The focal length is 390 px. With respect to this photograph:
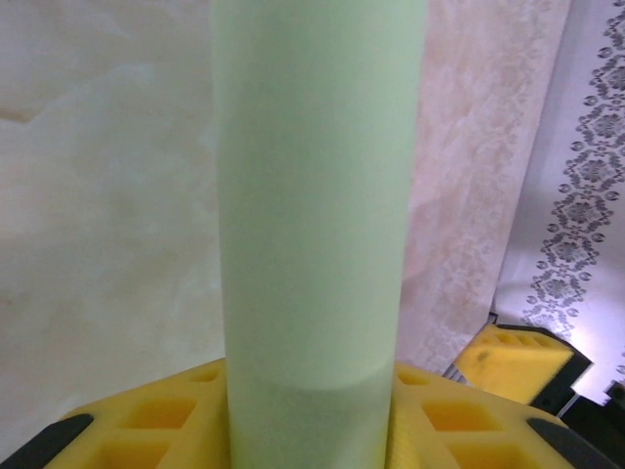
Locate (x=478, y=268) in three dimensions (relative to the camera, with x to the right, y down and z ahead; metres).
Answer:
(0.201, 0.035, 0.447)

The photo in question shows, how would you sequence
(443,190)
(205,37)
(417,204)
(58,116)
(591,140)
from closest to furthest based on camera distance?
(58,116) < (205,37) < (417,204) < (443,190) < (591,140)

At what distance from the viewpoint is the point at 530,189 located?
0.565 metres

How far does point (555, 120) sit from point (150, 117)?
23.34 inches

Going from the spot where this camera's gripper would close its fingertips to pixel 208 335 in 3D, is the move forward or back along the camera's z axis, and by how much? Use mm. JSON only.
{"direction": "forward", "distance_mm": 46}

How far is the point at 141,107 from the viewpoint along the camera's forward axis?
0.099 meters

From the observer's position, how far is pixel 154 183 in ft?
0.352

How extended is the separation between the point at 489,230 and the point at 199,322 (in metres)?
0.397

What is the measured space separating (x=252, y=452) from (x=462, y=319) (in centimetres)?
43.8

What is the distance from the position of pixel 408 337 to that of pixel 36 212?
285 mm

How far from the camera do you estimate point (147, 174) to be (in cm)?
10.5

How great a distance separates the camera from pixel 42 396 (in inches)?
3.89

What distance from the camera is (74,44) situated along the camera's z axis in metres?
0.084

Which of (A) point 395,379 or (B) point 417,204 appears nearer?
(A) point 395,379

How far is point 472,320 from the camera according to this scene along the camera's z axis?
19.83 inches

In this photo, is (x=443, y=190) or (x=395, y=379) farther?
(x=443, y=190)

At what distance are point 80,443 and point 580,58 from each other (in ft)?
2.132

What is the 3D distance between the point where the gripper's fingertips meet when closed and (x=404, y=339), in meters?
0.235

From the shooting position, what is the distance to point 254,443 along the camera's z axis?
6.6 cm

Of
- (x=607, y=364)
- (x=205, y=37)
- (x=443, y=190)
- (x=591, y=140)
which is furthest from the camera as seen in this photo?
(x=607, y=364)

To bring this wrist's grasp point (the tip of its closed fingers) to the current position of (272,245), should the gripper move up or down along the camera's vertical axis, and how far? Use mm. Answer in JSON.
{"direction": "up", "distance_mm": 33}

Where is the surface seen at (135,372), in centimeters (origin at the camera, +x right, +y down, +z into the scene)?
(-5.3, 4.2, 11.9)

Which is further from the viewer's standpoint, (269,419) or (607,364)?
(607,364)

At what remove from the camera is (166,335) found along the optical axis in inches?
4.90

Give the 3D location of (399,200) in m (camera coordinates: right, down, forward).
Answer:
(0.015, -0.006, 0.060)

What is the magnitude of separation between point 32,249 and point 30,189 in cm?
1.4

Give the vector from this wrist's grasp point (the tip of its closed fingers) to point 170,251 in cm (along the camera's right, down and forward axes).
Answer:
(-4.2, -3.0, 2.4)
